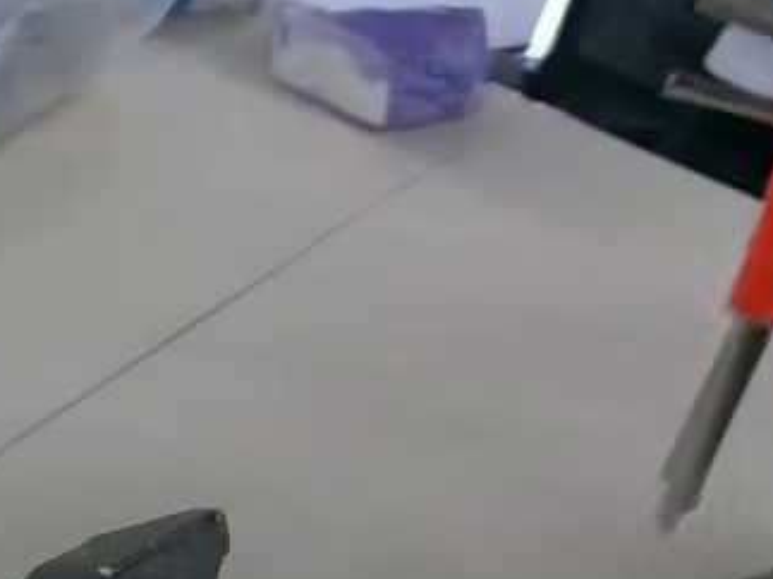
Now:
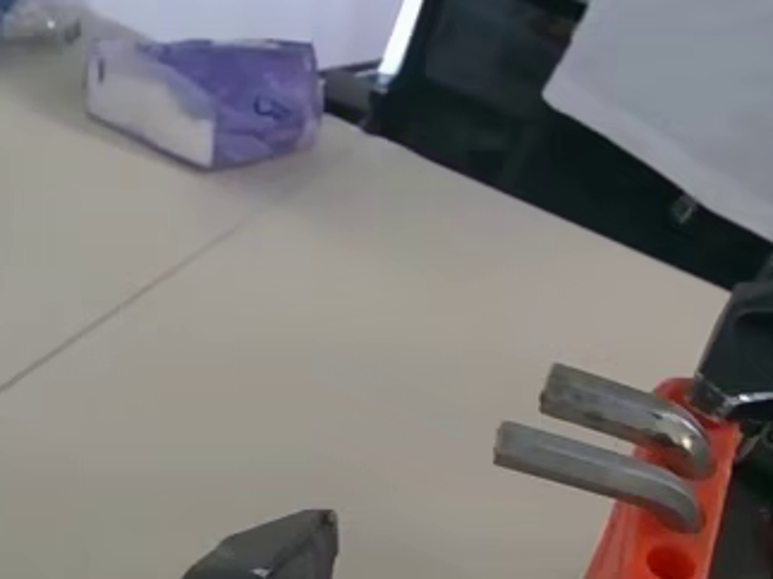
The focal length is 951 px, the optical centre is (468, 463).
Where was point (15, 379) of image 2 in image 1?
[214, 309]
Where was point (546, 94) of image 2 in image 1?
[708, 62]
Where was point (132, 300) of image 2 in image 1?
[315, 244]
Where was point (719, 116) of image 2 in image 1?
out of view
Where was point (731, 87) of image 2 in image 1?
out of view
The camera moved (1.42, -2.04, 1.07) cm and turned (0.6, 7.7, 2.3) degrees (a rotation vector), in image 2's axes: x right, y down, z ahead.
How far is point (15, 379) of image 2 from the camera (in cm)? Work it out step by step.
Same point in image 1: (214, 309)
Lens distortion: small
With the camera's turn undone = (214, 309) rotated by (-0.6, -7.7, -2.3) degrees = (65, 326)
Parallax in y = 326 - 379 = -53 px
Pixels from centre = 326 - 463 = -137 px
Depth = (focal length * move down - pixels from centre * move ahead) / parallax = (951 * (-2.04) - (-137) * 1.07) / (-53) = (-1940.04 - (-146.59)) / (-53) = -1793.45 / (-53) = 33.8 cm
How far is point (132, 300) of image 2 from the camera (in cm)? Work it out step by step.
Same point in image 1: (315, 244)
Lens distortion: small
With the camera's turn undone = (315, 244) rotated by (-0.6, -7.7, -2.3) degrees = (172, 257)
Parallax in y = 257 - 300 = -43 px
Pixels from centre = 257 - 463 = -206 px
Depth = (focal length * move down - pixels from centre * move ahead) / parallax = (951 * (-2.04) - (-206) * 1.07) / (-43) = (-1940.04 - (-220.42)) / (-43) = -1719.62 / (-43) = 40.0 cm
